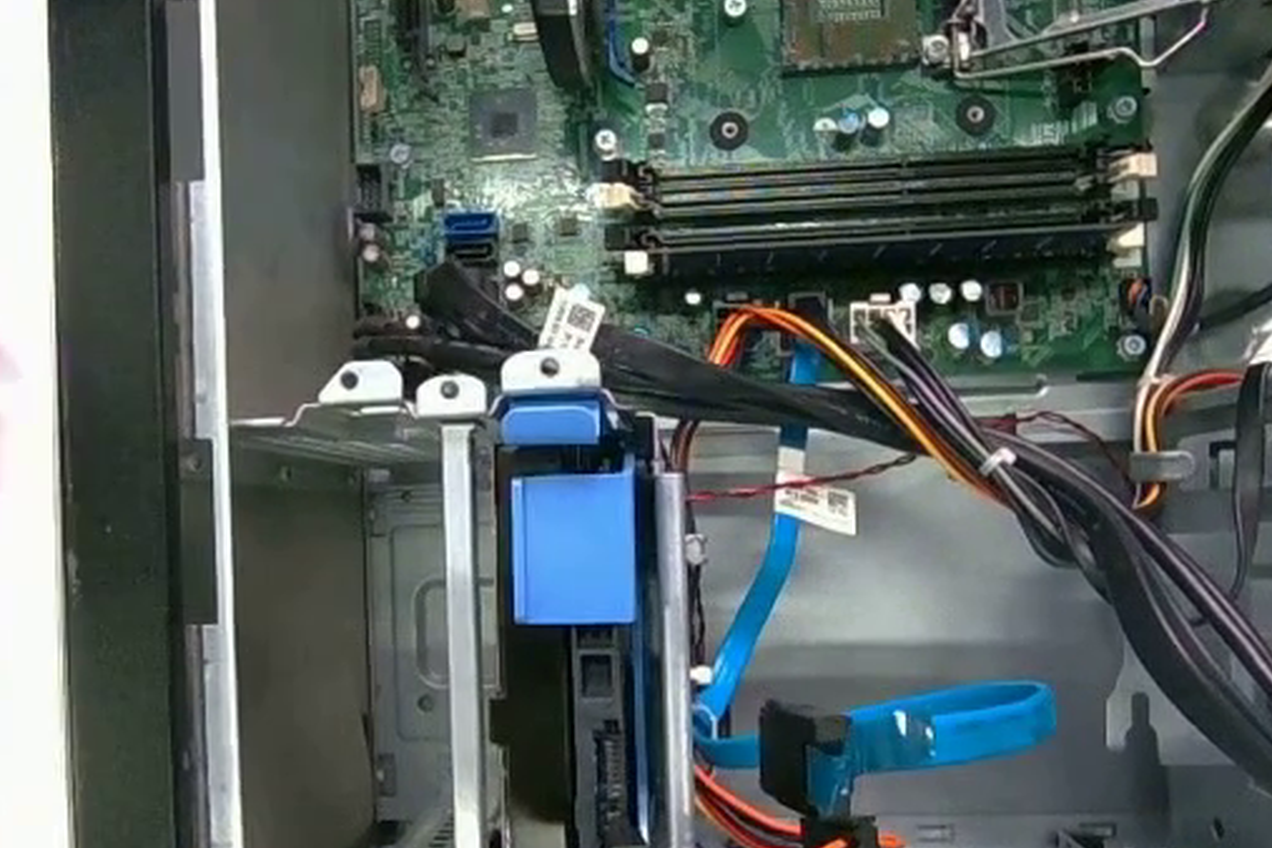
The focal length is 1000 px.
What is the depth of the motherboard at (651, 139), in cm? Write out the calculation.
True size: about 24.5 cm
Opposite edges: (357, 139), (1145, 139)
Size in pixels = 1145 - 357 = 788 px
Depth = focal length * true size / size in pixels = 1000 * 24.5 / 788 = 31.1 cm
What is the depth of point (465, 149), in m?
0.320
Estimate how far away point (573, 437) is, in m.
0.173
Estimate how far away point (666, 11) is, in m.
0.315
